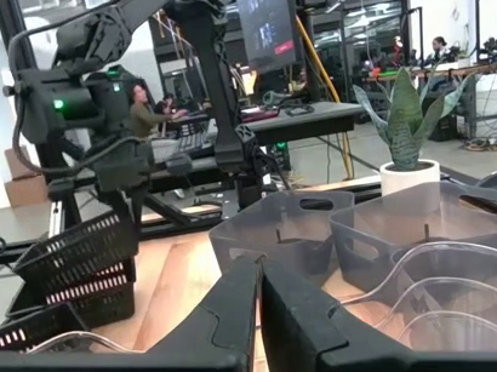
Query: 8.2 in forward along the gripper axis — would that still leave it short of the basket seen at <29, 331>? Return a boolean.
Result: true
Query: What's the planar correction from the current tool axis to the basket seen at <29, 331>? (in inches)
Result: I'd say 9.1 in to the left and 9.4 in down.
